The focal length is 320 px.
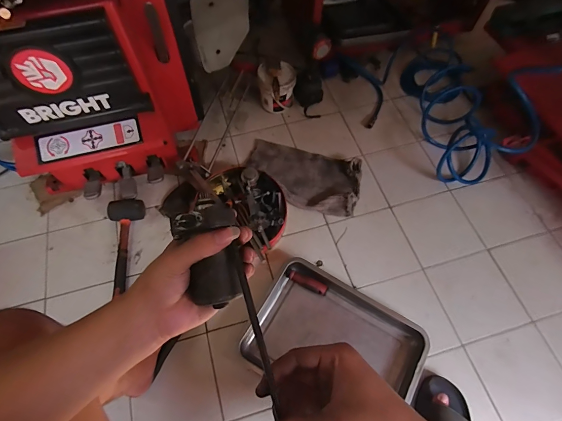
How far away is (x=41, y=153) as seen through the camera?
28.43 inches

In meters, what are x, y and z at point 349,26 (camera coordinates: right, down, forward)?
(0.232, -0.634, 1.106)

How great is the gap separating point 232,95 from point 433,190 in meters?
0.711

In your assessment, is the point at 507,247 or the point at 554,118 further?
the point at 554,118

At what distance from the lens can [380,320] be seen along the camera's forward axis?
796 mm

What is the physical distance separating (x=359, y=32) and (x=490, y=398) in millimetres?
1112

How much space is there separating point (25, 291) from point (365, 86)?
1.261 m

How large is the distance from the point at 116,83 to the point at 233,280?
0.601 metres

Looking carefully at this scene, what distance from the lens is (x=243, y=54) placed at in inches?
43.25

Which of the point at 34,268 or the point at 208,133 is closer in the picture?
the point at 34,268

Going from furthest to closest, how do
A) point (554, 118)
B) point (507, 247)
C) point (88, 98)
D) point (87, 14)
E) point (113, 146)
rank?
1. point (554, 118)
2. point (507, 247)
3. point (113, 146)
4. point (88, 98)
5. point (87, 14)

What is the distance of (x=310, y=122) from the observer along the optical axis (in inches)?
44.27

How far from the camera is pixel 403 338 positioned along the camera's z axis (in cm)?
77.2

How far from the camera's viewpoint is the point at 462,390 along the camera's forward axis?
748mm

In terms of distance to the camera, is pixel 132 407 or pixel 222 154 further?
pixel 222 154

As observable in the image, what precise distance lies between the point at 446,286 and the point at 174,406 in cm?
75.1

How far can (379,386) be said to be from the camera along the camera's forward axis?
252 millimetres

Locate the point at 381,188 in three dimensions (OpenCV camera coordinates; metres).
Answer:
(0.310, -0.069, 1.008)

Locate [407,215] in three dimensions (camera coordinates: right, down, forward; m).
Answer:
(0.378, 0.014, 0.977)

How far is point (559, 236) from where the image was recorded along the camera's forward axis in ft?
3.098

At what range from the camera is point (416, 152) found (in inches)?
42.51

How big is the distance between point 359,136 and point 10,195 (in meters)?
1.140

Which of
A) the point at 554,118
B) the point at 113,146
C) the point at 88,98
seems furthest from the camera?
the point at 554,118
